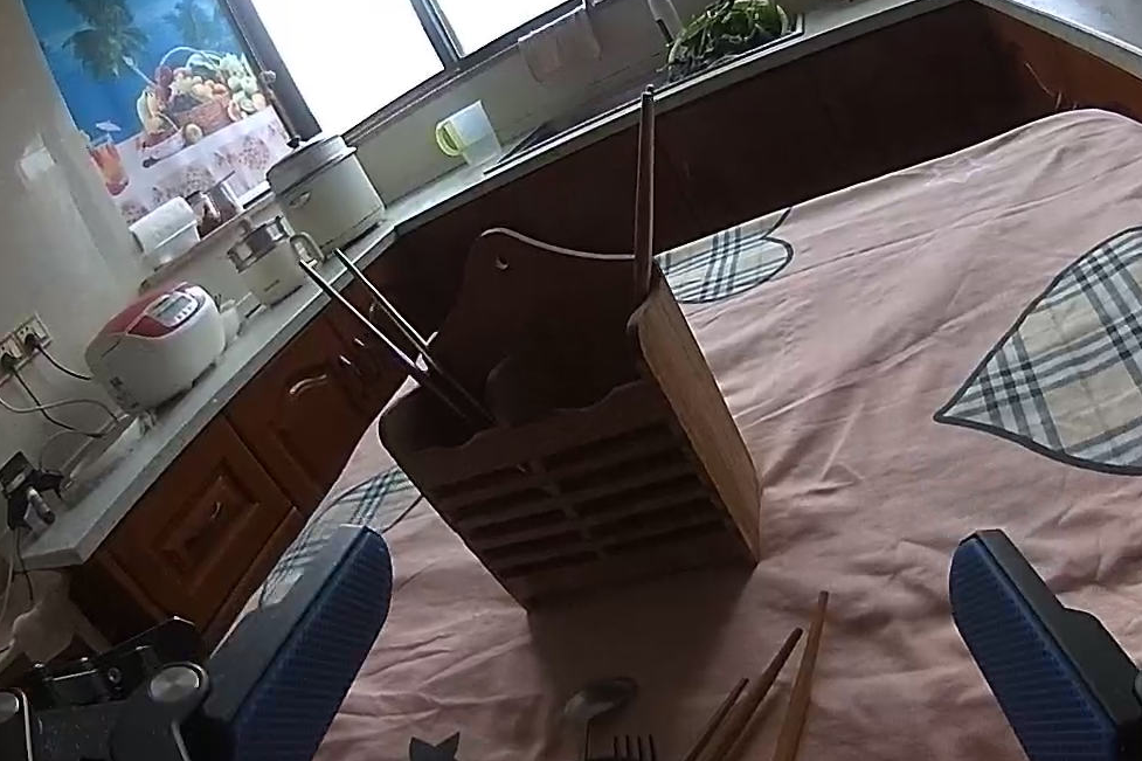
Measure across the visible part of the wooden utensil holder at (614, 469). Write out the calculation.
Physical span ≈ 18.7 cm
Edge pixels: (471, 252), (632, 580)
Span in pixels = √((632 − 471)² + (580 − 252)²) = 365 px
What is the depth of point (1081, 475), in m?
0.28
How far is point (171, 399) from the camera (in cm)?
125.7
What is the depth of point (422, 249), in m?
1.73
